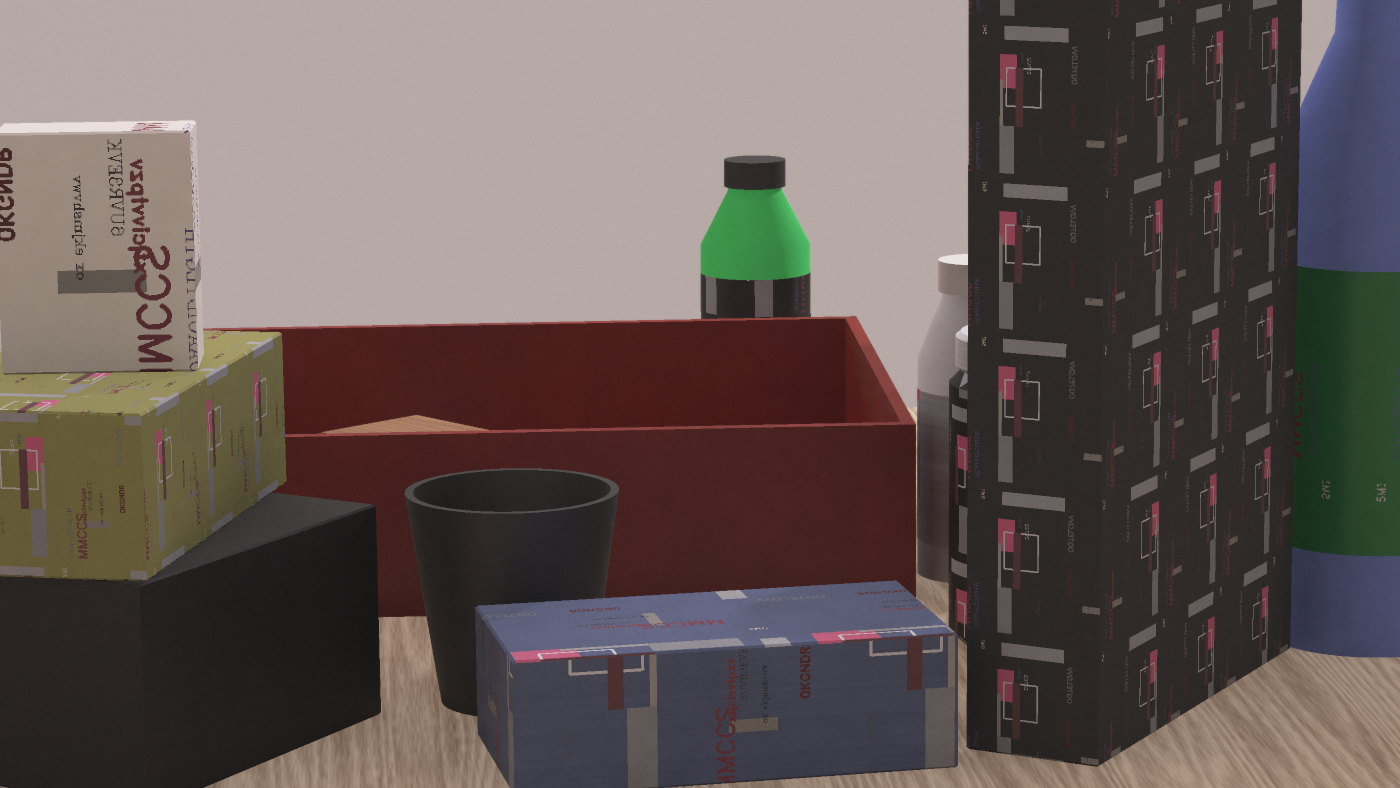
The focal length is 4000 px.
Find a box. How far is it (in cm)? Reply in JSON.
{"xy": [716, 687], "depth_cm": 137.2}
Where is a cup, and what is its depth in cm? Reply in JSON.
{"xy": [503, 553], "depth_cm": 144.3}
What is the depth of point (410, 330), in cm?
185.4
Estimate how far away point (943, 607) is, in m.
1.62
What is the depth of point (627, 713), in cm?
136.7
